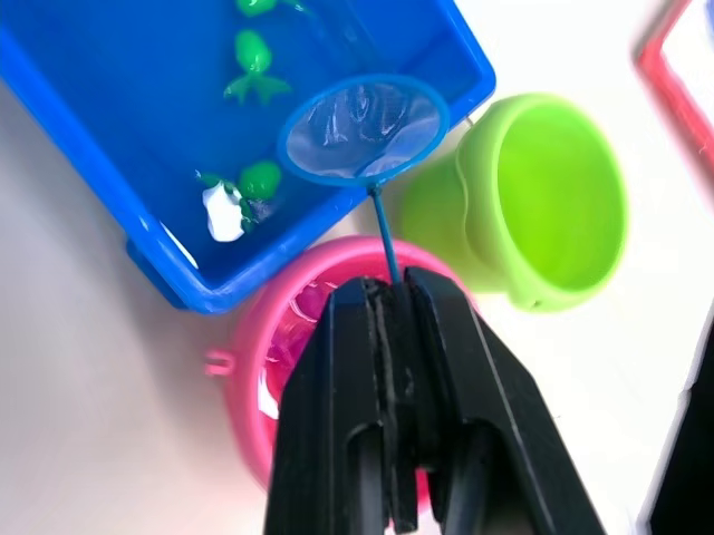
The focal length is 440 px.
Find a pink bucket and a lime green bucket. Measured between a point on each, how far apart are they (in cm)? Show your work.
Pink bucket: pixel (257, 367), depth ≈ 16.4 cm
Lime green bucket: pixel (549, 161), depth ≈ 26.5 cm
Difference in the image plane ≈ 18.5 cm
Depth difference = 26.5 − 16.4 = 10.1 cm
Distance = √(difference in the image plane² + depth difference²) = √(18.5² + 10.1²) = 21.1 cm
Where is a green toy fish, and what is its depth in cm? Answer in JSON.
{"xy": [253, 56], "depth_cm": 23.0}
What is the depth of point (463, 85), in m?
0.238
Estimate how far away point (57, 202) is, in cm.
18.9
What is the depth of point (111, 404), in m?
0.193
